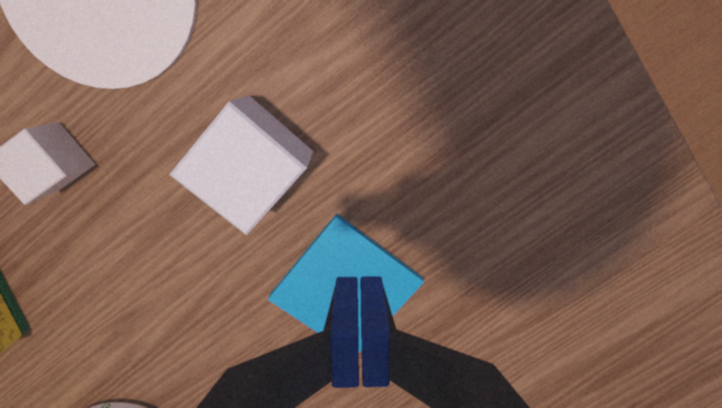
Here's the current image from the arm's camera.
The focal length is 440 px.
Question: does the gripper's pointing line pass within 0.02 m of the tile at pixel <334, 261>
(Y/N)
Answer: N

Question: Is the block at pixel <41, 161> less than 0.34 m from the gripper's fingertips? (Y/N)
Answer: Y

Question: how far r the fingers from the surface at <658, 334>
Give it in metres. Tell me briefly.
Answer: Roughly 0.254 m.

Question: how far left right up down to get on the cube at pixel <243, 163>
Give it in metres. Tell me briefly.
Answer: 0.052 m left and 0.027 m up should do it.

